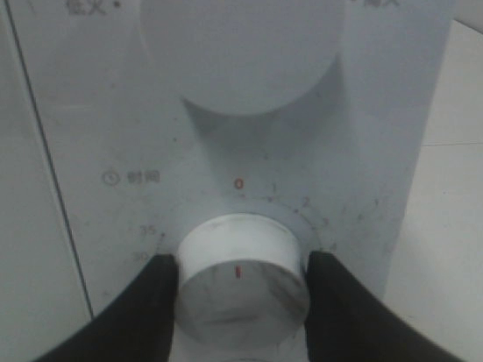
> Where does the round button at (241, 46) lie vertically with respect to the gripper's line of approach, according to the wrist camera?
The end-effector-frame vertical offset from the gripper line to the round button at (241, 46) comes out to 6.5 centimeters up.
